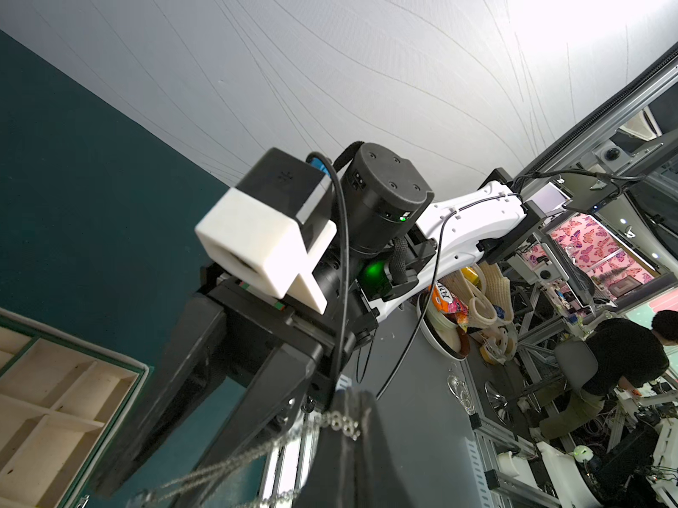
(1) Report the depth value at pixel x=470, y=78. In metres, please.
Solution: 0.520 m
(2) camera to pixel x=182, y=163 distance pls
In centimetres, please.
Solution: 59.2 cm
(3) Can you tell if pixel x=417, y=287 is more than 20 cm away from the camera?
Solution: yes
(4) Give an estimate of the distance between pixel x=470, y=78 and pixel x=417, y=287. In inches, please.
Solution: 17.2 in
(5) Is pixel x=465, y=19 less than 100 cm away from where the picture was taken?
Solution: yes
